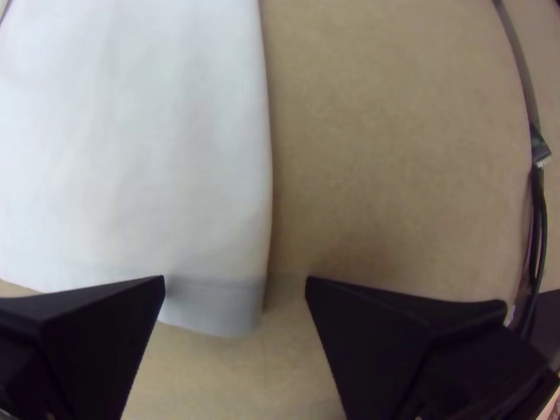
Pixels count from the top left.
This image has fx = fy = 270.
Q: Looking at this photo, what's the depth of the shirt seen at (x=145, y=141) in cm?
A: 11.9 centimetres
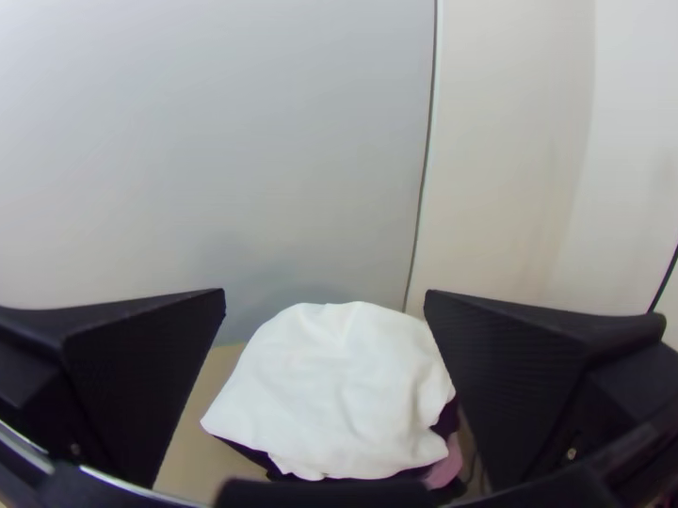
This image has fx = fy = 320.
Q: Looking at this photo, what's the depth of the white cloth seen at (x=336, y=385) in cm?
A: 31.0 centimetres
